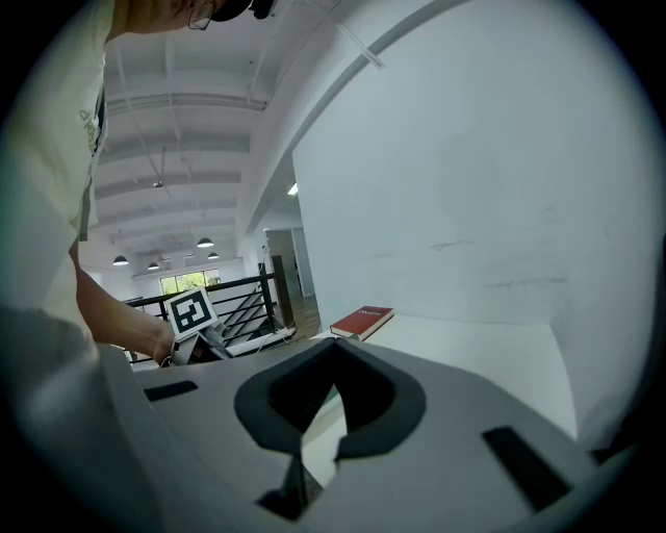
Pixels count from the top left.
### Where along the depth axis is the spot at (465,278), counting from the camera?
43.5 cm

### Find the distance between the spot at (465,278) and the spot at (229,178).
443.0 cm

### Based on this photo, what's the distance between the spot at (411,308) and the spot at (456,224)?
37.6 cm

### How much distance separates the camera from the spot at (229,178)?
305.9 cm

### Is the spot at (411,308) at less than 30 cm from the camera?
No

